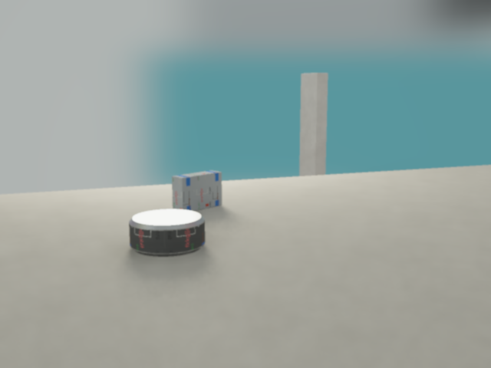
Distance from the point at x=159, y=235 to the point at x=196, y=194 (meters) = 0.23
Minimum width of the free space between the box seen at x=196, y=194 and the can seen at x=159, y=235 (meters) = 0.12
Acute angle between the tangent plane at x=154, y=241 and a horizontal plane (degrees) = 90
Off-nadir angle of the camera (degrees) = 80
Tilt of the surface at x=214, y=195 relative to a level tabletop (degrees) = 90
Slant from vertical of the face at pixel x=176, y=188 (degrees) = 0
